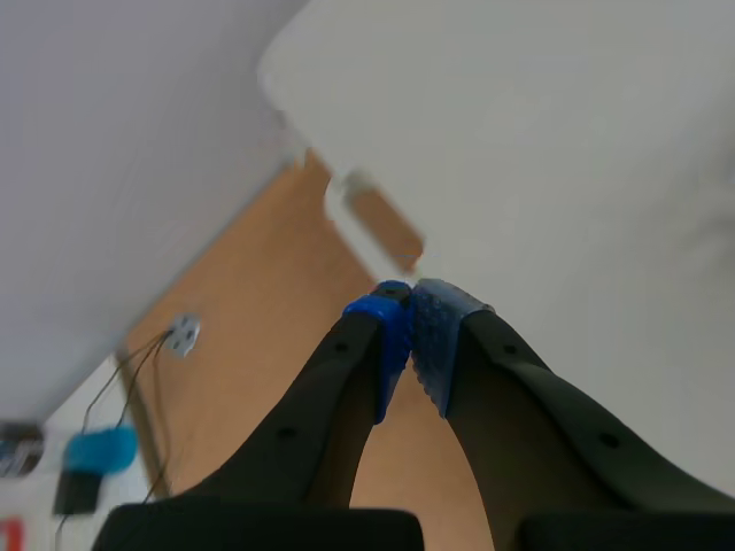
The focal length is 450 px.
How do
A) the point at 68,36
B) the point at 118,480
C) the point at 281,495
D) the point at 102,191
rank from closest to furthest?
the point at 281,495, the point at 68,36, the point at 102,191, the point at 118,480

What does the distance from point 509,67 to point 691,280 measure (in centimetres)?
19.6

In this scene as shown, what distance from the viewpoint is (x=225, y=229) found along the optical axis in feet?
2.483

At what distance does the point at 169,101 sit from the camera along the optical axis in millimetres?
576

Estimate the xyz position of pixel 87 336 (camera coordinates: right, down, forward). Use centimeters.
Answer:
(-47.5, 8.8, 75.1)

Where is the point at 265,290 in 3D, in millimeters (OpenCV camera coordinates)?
(-156, 10, 669)

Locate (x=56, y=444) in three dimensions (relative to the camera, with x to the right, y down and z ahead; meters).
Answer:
(-0.422, 0.216, 0.600)

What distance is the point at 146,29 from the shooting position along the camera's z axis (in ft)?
1.674

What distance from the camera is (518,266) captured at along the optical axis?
0.274 metres

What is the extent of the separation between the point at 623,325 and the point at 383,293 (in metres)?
0.172

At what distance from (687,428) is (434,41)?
1.075ft

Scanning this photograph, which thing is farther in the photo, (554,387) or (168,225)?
(168,225)

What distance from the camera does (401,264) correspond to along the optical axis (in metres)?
0.322

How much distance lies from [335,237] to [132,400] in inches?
16.76

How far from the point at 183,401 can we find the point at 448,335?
66.3 centimetres

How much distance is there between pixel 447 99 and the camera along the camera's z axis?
34.4 cm

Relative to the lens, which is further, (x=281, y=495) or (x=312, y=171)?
(x=312, y=171)

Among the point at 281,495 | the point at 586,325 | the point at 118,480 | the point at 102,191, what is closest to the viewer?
the point at 281,495

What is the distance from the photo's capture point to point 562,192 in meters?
0.278

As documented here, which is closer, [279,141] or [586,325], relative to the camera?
[586,325]

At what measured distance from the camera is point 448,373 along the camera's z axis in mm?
111

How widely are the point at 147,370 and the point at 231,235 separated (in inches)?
10.24

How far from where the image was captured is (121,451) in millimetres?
664
